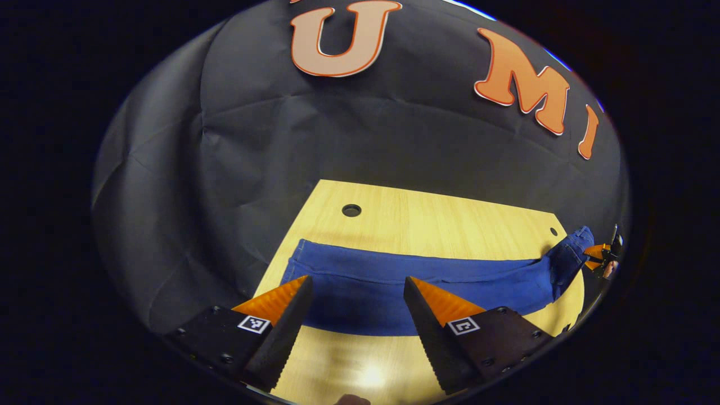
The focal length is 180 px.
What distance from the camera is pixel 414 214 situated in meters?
0.545

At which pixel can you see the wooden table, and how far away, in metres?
(427, 216), 0.535 metres

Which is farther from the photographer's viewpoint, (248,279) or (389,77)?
(248,279)

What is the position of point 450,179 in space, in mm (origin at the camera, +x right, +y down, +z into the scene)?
(310, -105, 555)

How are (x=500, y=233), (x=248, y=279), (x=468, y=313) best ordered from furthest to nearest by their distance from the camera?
(x=248, y=279) → (x=500, y=233) → (x=468, y=313)

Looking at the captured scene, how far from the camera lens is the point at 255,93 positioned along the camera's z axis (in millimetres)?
363

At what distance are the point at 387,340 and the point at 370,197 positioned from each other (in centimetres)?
47.8

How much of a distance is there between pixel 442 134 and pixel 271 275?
1.931 ft

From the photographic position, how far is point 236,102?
0.364 meters

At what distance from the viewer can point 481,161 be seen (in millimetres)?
461

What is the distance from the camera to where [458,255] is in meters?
0.408

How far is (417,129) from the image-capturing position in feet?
1.454

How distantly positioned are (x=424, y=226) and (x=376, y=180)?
0.261 meters

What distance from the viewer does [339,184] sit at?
0.658 metres

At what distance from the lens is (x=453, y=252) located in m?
0.418

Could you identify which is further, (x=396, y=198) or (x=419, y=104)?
(x=396, y=198)

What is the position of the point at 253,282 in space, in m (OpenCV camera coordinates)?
(-0.550, 0.450, 0.739)

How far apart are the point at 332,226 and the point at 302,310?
1.219 feet
